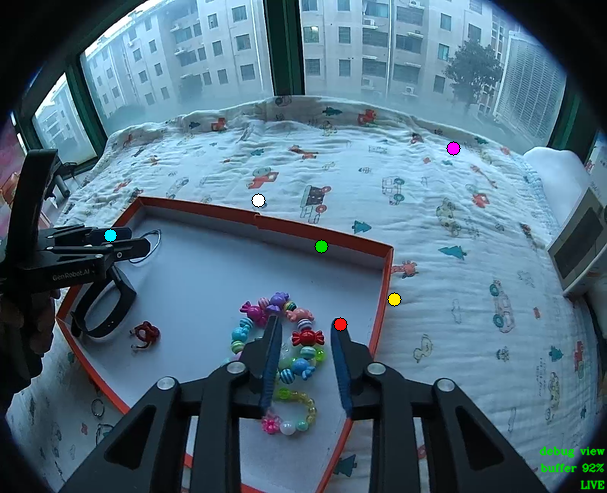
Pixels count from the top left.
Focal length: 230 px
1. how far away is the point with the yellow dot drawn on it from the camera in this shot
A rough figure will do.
It's about 172 millimeters away.
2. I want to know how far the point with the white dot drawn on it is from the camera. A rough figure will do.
The depth is 249 millimeters.
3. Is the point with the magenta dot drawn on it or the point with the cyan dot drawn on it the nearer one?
The closer one is the point with the cyan dot drawn on it.
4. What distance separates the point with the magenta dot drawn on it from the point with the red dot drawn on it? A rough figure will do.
~371 millimeters
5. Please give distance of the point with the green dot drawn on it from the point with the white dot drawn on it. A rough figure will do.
The distance is about 103 millimeters.
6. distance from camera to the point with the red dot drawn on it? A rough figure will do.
About 108 millimeters.
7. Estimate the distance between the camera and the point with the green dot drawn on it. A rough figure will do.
That's 191 millimeters.
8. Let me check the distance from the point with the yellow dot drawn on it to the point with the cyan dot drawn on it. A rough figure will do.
The distance is about 296 millimeters.
